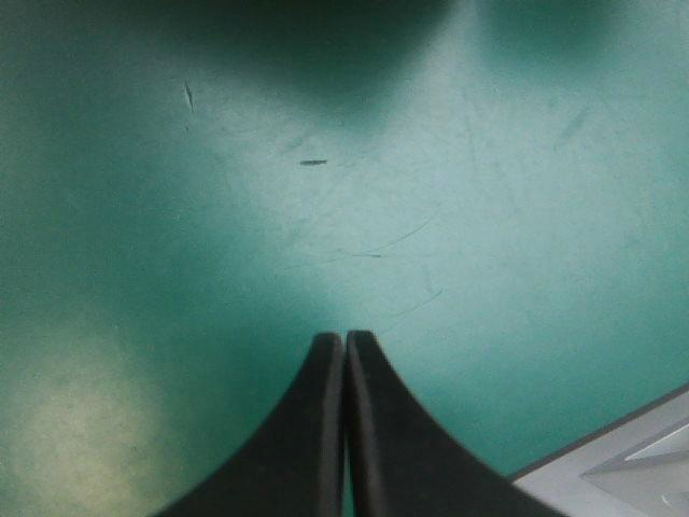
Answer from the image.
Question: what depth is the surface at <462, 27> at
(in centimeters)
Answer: 20.4 centimeters

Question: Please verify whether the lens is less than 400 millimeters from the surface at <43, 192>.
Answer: Yep

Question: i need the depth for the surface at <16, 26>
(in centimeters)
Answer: 18.9 centimeters

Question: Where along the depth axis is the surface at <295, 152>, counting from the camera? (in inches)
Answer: 7.5 inches

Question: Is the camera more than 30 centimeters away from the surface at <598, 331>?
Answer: Nope

